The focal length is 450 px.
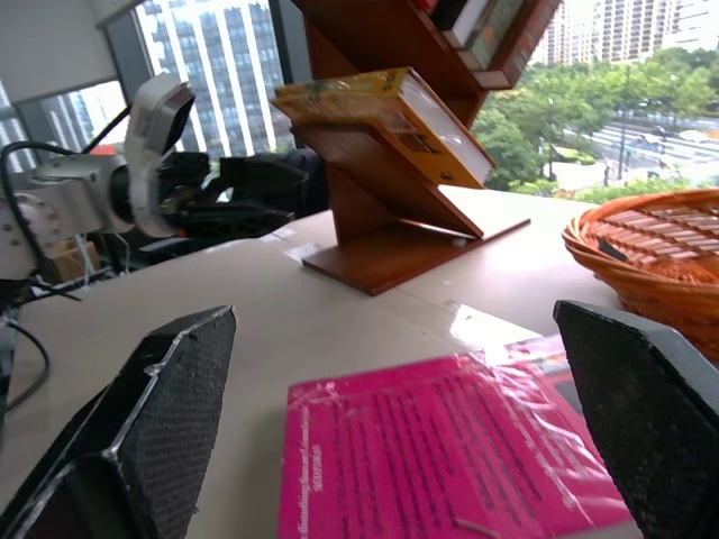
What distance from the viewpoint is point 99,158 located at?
0.349 meters

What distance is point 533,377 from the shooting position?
0.245 m

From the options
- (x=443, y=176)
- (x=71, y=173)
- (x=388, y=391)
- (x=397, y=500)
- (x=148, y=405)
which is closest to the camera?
(x=148, y=405)

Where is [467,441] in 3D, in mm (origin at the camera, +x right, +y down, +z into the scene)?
(54, 83, 208)

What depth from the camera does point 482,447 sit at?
204 mm

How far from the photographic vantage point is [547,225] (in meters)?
0.544

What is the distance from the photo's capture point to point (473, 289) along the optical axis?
410 millimetres

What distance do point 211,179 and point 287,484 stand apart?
0.870 feet

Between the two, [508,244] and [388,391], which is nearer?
[388,391]

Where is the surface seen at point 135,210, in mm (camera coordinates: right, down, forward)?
(-163, -43, 327)

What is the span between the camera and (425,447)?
0.211 m

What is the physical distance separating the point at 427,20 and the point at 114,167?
29.0 cm

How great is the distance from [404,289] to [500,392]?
0.205 metres

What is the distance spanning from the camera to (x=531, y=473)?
18.7cm

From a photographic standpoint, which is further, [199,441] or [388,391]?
[388,391]

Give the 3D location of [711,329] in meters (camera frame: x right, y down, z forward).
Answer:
(0.201, 0.035, 0.244)

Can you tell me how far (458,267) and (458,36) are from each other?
8.61 inches

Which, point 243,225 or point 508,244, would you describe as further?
point 508,244

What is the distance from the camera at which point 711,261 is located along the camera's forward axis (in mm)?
351

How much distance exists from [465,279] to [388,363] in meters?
0.158

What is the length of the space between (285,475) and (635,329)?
7.12 inches

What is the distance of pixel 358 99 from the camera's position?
14.69 inches

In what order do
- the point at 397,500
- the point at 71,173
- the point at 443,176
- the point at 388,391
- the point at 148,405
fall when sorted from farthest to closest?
the point at 443,176 > the point at 71,173 > the point at 388,391 > the point at 397,500 > the point at 148,405
